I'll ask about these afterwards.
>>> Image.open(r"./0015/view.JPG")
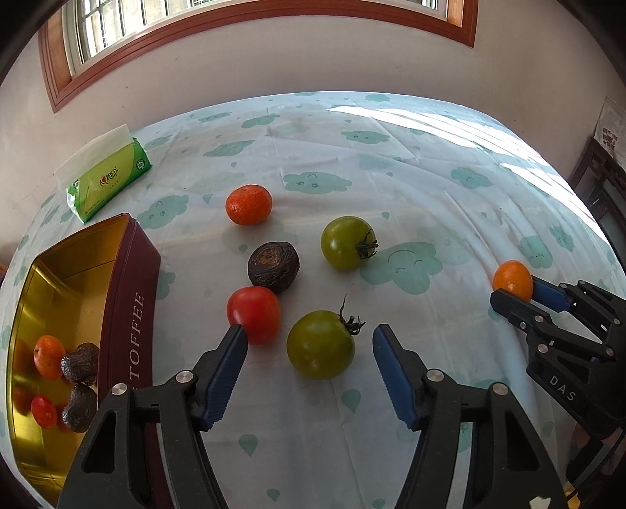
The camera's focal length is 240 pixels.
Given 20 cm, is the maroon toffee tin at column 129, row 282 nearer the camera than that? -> yes
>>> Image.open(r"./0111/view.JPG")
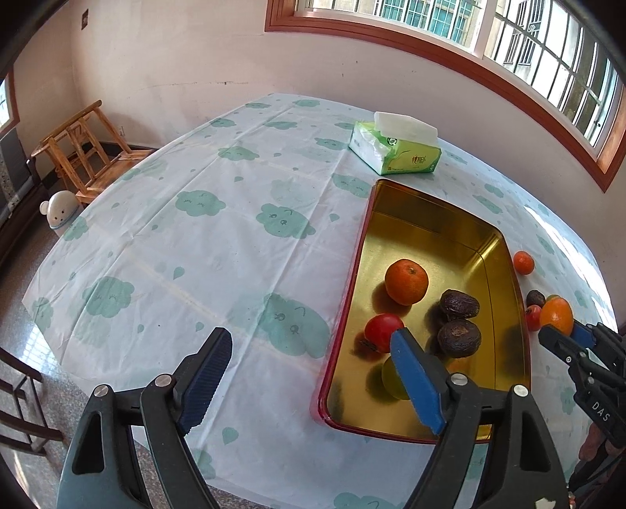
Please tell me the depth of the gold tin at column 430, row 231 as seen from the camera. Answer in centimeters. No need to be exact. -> 27 cm
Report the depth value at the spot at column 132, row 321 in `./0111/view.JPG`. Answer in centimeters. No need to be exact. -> 16 cm
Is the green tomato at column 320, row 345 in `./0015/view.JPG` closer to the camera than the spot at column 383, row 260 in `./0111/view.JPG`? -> yes
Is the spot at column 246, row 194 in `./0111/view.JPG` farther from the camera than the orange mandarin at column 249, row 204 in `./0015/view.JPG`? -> yes
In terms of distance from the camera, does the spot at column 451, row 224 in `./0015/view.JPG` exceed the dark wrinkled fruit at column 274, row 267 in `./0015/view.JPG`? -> yes
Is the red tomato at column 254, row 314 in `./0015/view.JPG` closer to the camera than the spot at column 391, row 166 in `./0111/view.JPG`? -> yes
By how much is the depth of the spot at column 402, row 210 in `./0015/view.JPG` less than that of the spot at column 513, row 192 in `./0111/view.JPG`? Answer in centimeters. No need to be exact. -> 23 cm
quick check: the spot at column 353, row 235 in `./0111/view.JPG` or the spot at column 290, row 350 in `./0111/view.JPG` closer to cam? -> the spot at column 290, row 350 in `./0111/view.JPG`
